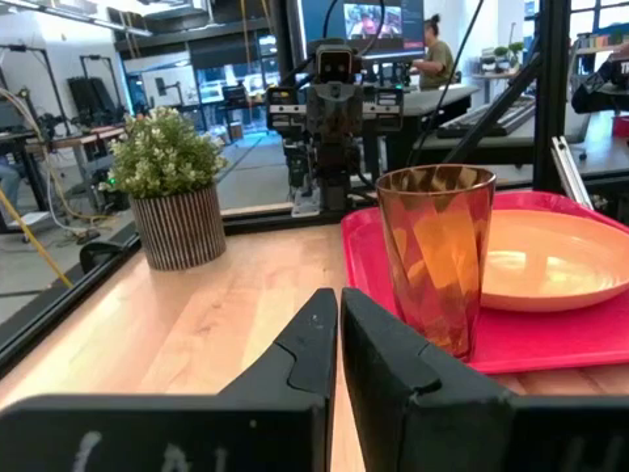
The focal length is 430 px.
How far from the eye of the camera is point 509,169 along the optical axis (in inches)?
35.61

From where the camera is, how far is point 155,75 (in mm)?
4953

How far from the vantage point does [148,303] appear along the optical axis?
1.779ft

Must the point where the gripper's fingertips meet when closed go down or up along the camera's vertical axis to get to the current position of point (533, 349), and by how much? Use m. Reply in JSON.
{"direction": "down", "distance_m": 0.076}

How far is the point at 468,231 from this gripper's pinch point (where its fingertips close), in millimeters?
225

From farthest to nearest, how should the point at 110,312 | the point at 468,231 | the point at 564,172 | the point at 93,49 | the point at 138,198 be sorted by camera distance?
the point at 93,49
the point at 564,172
the point at 138,198
the point at 110,312
the point at 468,231

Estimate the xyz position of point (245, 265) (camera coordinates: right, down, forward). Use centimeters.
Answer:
(-10.2, 4.3, 62.2)

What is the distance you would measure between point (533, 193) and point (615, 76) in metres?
0.398

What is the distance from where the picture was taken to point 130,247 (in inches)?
27.73

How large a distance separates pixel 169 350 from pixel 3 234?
4346 mm

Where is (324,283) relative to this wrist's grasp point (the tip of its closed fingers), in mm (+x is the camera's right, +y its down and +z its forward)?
(5, 40, 425)

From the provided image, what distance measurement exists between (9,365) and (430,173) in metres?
0.462

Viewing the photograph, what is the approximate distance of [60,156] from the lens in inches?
157.90

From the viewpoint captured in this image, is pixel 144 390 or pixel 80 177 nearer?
pixel 144 390

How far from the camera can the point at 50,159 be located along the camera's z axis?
382.0cm

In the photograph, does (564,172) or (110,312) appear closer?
(110,312)

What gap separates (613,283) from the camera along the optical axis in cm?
42.4

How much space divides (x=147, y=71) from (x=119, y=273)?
197.61 inches

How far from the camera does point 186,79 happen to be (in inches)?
196.28

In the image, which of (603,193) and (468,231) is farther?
(603,193)

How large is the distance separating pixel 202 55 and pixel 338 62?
4.925 metres

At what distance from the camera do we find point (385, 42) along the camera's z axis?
128.7cm

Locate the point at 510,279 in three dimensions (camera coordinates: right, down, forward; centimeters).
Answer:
(21.6, 4.9, 47.4)

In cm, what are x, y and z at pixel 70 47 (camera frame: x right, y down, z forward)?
(-271.7, -208.7, 460.4)

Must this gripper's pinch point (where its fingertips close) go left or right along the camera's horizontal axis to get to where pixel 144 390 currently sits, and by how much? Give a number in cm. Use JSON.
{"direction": "left", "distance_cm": 16.1}

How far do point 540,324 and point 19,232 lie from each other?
4.448 meters

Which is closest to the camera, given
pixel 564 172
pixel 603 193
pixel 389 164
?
pixel 564 172
